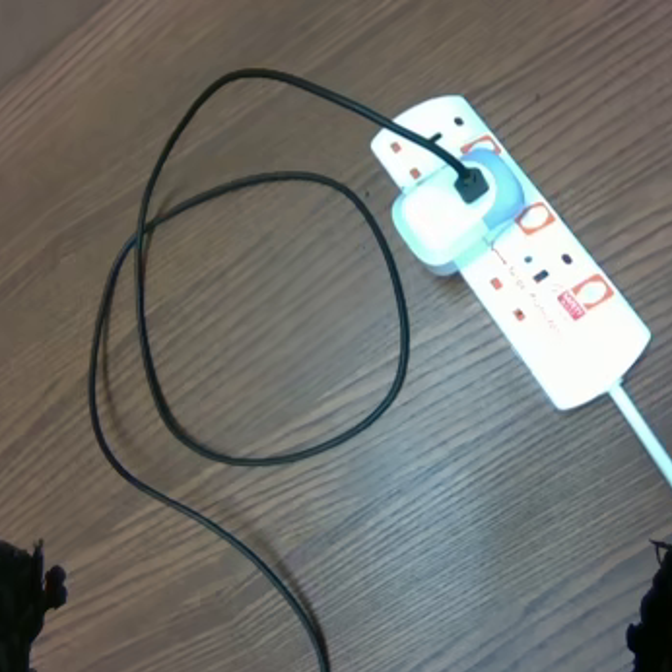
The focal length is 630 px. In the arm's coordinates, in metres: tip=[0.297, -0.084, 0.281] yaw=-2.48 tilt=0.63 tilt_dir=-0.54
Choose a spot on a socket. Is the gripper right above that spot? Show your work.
Socket: pixel (560, 292)
Spot straight below the gripper: (478, 476)
Gap right in the image ≈ 0.050 m
Gap up in the image ≈ 0.104 m
Image right, in the arm's axes = (cos(yaw), sin(yaw)) = (cos(-2.48), sin(-2.48)) = (-0.789, -0.614)
Image up, in the arm's axes = (-sin(yaw), cos(yaw)) = (0.614, -0.789)
Move = gap right · image right + gap up · image up = 0.050 · (-0.789, -0.614) + 0.104 · (0.614, -0.789) = (0.024, -0.113) m
Target = tip + move = (0.297, -0.084) + (0.024, -0.113) = (0.321, -0.197) m
Distance to move = √(0.024² + (-0.113)²) = 0.116 m
Lined up (within 0.02 m)? 0.116 ≥ 0.02, so no
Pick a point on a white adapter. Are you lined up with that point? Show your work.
White adapter: pixel (437, 214)
Spot straight below the gripper: (478, 476)
Gap right in the image ≈ -0.014 m
Gap up in the image ≈ 0.144 m
Image right, in the arm's axes = (cos(yaw), sin(yaw)) = (cos(-2.48), sin(-2.48)) = (-0.789, -0.614)
Image up, in the arm's axes = (-sin(yaw), cos(yaw)) = (0.614, -0.789)
Move = gap right · image right + gap up · image up = -0.014 · (-0.789, -0.614) + 0.144 · (0.614, -0.789) = (0.099, -0.105) m
Target = tip + move = (0.297, -0.084) + (0.099, -0.105) = (0.396, -0.189) m
Distance to move = √(0.099² + (-0.105)²) = 0.144 m
Lined up (within 0.02 m)? 0.144 ≥ 0.02, so no
